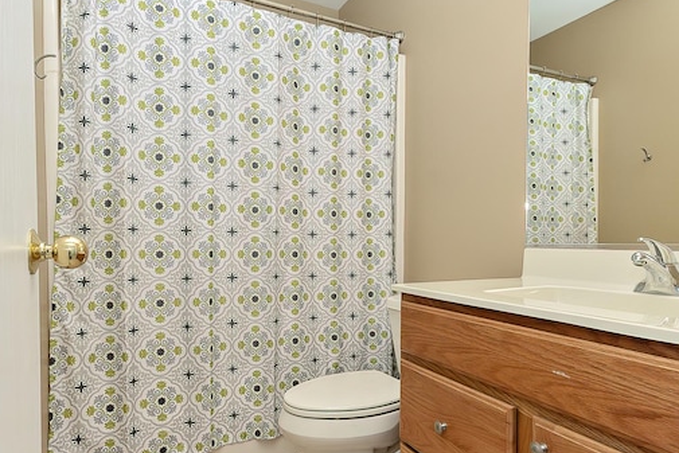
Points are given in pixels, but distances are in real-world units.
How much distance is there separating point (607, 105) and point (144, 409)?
189cm

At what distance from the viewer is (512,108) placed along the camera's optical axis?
1.59 metres

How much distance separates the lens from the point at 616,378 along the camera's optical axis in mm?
694

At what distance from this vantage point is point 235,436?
1882 mm

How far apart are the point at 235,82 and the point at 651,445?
180cm

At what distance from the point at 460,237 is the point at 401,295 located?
0.62 meters

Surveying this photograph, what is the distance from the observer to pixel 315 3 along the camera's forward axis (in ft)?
9.23

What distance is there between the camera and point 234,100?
1.92 m

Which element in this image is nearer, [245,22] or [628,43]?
[628,43]

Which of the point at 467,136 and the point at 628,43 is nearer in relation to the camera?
the point at 628,43

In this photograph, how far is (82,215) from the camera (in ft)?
5.50

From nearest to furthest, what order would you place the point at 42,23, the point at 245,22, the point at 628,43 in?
the point at 628,43 < the point at 42,23 < the point at 245,22

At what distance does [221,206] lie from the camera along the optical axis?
1.89 meters

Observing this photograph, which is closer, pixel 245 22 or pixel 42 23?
pixel 42 23

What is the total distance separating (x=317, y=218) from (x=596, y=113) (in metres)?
1.14

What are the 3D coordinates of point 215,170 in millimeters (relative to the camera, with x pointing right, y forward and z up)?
(-500, 1882, 226)

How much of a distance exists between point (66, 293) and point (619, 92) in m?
1.90

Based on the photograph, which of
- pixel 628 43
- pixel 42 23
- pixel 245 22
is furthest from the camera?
pixel 245 22

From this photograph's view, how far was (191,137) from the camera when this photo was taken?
185cm

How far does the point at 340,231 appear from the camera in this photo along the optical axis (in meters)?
2.09

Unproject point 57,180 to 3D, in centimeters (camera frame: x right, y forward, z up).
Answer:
(-99, 164, 16)

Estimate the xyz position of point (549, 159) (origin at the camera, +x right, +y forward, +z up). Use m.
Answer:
(0.68, 1.50, 0.22)

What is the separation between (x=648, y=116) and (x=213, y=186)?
1491 mm
